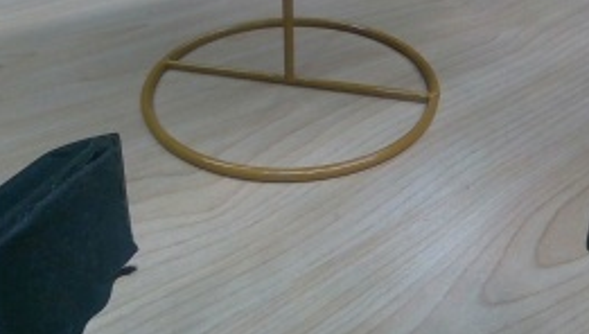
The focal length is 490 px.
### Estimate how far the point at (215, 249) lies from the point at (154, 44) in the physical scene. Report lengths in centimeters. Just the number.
18.1

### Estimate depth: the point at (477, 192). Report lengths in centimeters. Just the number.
20.4

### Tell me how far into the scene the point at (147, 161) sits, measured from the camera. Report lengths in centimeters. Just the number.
22.6

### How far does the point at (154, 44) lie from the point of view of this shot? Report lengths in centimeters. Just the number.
31.6

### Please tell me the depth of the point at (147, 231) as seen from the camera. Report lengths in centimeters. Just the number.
19.4

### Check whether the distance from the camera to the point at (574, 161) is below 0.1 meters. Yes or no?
No

